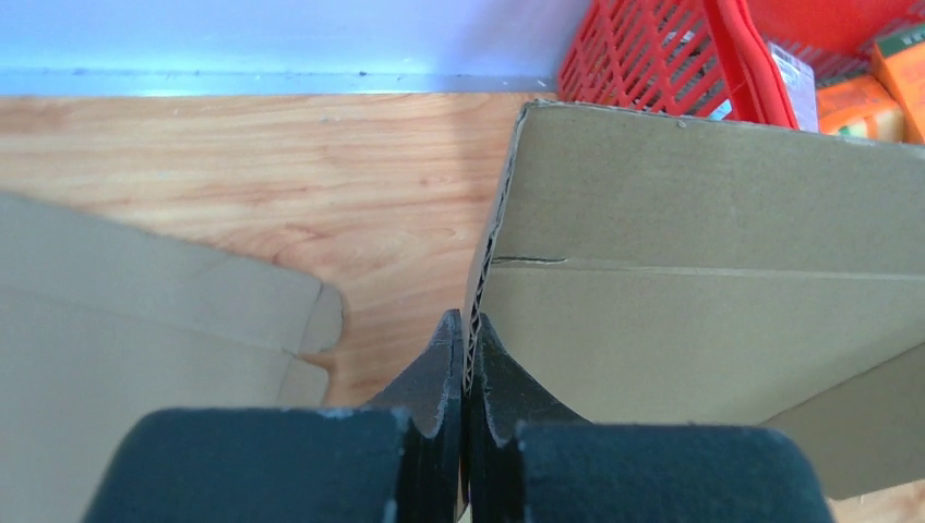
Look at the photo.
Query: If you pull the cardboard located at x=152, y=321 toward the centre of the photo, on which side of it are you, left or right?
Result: right
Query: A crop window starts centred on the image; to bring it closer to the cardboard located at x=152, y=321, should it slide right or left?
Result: left
